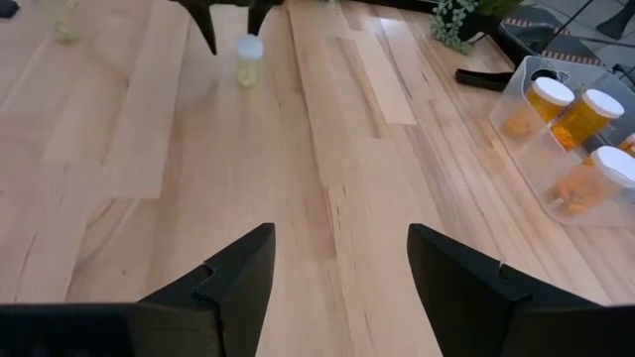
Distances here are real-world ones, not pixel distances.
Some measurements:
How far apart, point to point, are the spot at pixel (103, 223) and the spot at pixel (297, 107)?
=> Just about 21.6 centimetres.
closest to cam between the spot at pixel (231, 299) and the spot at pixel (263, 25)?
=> That's the spot at pixel (231, 299).
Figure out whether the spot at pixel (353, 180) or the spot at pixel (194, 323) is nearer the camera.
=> The spot at pixel (194, 323) is closer to the camera.
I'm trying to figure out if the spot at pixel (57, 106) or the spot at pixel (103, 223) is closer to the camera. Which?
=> The spot at pixel (103, 223), it seems.
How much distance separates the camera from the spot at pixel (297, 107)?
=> About 35.9 centimetres from the camera.
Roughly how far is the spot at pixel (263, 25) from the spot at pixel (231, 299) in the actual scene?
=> About 45.8 centimetres.
